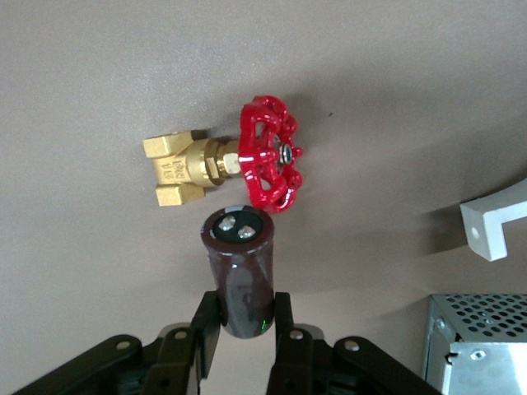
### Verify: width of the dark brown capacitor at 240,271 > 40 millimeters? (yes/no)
No.

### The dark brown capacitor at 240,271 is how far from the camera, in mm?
Approximately 127 millimeters.

